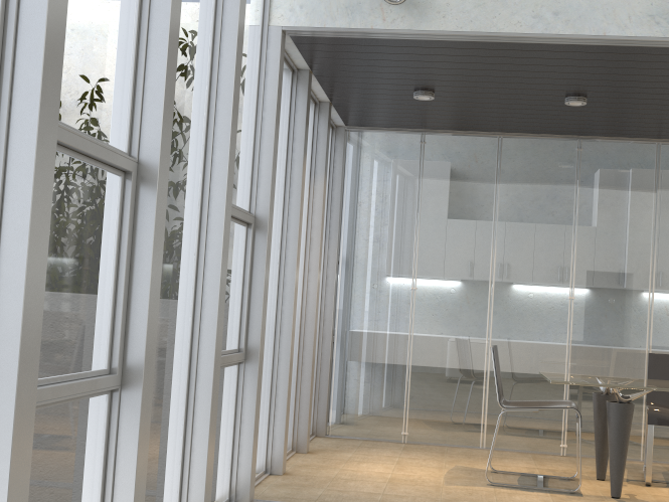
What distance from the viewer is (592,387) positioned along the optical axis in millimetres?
7369

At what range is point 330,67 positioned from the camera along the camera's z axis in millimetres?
5909

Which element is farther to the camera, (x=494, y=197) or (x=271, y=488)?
(x=494, y=197)

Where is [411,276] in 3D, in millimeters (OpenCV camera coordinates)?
(666, 216, 7636)

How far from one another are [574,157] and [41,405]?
5776 mm

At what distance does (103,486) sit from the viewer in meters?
3.17

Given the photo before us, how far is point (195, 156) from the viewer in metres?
4.04

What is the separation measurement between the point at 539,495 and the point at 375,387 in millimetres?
2230

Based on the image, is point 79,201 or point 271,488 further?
point 271,488

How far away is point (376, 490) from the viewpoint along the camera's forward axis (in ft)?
18.2

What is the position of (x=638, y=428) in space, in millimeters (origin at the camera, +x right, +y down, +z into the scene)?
(2533, 1476, 7326)

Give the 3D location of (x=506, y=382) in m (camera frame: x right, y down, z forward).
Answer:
(1.46, 1.12, 7.50)

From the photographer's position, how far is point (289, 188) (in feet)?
19.6

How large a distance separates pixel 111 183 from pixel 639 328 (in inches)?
216

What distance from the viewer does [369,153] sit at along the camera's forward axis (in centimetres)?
780

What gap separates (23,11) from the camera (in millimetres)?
2367

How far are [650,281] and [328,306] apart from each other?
2735 millimetres

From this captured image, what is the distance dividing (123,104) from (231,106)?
1036 mm

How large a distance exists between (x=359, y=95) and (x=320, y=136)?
0.50m

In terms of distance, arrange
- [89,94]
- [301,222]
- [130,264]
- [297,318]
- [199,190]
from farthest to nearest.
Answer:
1. [297,318]
2. [301,222]
3. [199,190]
4. [130,264]
5. [89,94]

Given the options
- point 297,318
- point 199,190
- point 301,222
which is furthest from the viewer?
point 297,318

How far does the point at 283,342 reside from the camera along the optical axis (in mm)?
5912

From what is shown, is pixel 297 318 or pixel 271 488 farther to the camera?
pixel 297 318
